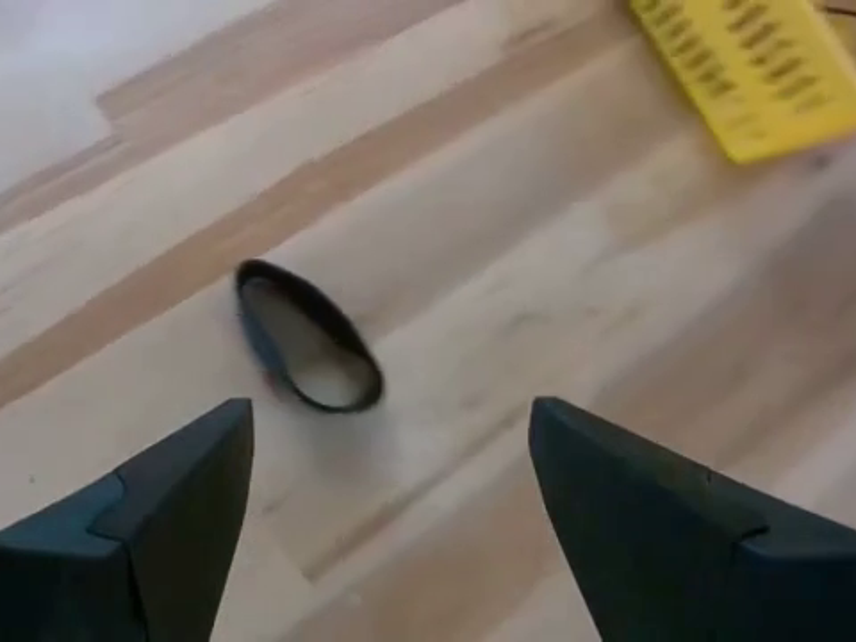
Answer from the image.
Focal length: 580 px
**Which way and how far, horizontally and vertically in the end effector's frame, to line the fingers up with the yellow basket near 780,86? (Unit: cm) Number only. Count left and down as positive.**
[-13.7, -6.6]

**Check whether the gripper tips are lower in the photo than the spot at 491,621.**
no

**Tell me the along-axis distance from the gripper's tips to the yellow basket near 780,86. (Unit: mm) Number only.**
114

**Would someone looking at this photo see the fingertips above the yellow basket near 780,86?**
no

